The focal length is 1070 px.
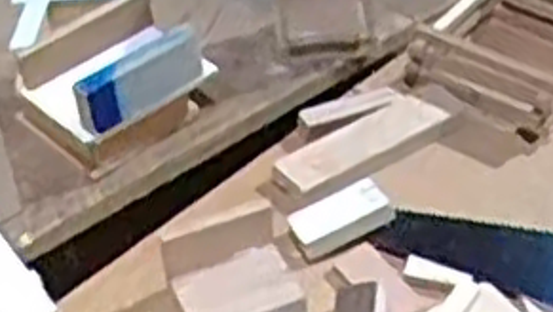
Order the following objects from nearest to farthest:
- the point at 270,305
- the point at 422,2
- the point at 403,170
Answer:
the point at 270,305
the point at 403,170
the point at 422,2

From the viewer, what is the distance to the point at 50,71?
775mm

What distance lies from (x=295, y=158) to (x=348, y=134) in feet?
0.161

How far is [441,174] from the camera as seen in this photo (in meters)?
0.745

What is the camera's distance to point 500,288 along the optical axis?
2.167 ft

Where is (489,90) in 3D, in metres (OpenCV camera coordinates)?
(0.154, -0.047, 0.781)

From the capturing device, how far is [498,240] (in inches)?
27.13

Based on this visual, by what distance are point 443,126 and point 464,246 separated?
0.137 metres

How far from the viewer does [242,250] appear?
2.206ft

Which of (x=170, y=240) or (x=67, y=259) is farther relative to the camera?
(x=67, y=259)

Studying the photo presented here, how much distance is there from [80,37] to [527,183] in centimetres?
33.7

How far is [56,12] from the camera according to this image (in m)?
0.809

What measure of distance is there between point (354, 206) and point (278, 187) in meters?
0.062

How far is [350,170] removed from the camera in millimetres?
744

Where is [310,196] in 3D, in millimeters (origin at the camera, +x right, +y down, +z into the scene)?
(23, 28, 736)

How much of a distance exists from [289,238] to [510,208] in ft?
0.486

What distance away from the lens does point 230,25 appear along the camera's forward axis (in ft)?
2.969

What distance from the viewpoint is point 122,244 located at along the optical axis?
0.963m

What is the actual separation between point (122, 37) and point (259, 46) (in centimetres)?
10.8

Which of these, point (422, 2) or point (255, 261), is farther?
point (422, 2)

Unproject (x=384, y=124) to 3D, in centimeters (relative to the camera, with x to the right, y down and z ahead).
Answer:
(7.9, -2.3, 78.4)

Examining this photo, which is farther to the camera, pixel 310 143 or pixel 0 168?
pixel 310 143

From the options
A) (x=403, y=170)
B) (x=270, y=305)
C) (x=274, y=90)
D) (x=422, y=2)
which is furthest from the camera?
(x=422, y=2)
